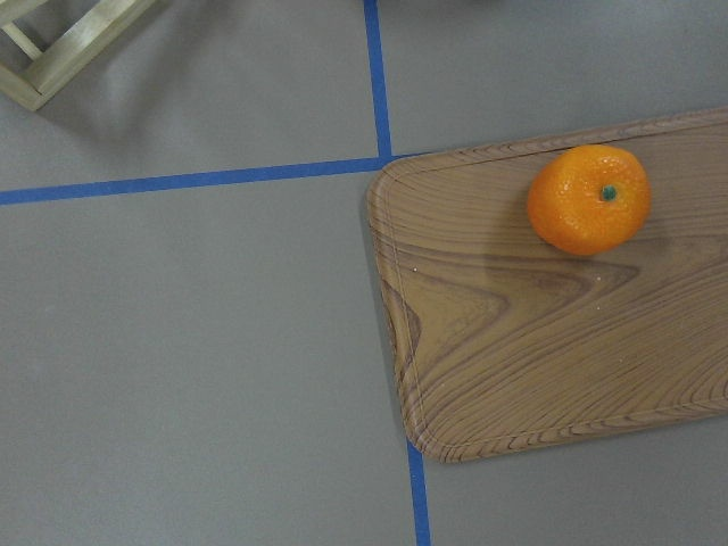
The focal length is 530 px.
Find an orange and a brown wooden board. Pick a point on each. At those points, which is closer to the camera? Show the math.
Orange: pixel (589, 196), depth ≈ 34.5 cm
Brown wooden board: pixel (529, 346), depth ≈ 38.4 cm
Comparison: 34.5 < 38.4
Closer: orange
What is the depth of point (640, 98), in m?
0.414
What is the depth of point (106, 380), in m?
0.391
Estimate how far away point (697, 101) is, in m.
0.413
